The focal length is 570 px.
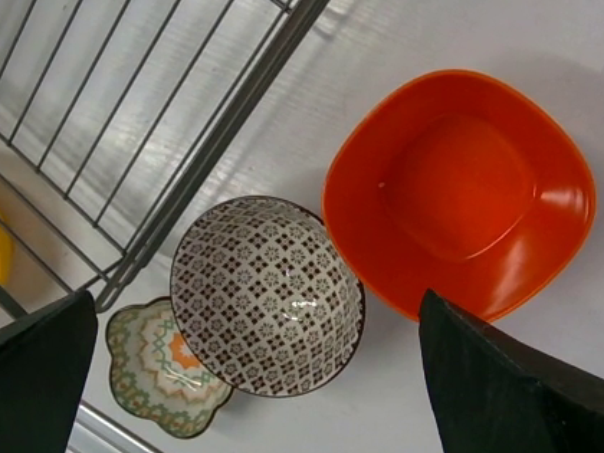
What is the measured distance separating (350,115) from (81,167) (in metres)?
0.197

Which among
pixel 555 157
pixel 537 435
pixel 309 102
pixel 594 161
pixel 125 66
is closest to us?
pixel 537 435

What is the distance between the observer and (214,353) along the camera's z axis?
33.6 cm

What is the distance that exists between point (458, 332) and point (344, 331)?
190 mm

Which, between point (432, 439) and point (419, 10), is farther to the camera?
point (432, 439)

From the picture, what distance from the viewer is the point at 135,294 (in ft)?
1.330

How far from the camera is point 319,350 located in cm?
31.9

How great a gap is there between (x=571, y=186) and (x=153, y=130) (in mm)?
256

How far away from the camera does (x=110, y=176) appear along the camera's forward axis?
0.397 m

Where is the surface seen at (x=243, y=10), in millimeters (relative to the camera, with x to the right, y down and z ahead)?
(-36, -132, 346)

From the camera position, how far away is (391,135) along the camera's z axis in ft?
0.994

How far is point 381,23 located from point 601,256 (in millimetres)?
179

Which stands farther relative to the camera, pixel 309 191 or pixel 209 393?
pixel 209 393

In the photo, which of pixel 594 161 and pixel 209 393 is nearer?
pixel 594 161

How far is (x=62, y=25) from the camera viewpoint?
38.6 cm

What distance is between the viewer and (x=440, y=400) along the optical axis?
130mm

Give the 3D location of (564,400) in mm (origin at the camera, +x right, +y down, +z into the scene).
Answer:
(36, 24, 79)

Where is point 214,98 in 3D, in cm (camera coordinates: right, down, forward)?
(-5.6, -8.2, 36.2)

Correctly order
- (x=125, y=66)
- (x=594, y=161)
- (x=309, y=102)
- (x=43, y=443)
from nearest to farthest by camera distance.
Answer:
(x=43, y=443)
(x=594, y=161)
(x=309, y=102)
(x=125, y=66)

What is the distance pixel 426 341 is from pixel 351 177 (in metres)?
0.165

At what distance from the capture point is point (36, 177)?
41.7cm

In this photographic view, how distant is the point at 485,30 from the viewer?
12.31 inches

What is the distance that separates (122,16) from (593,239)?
0.320m
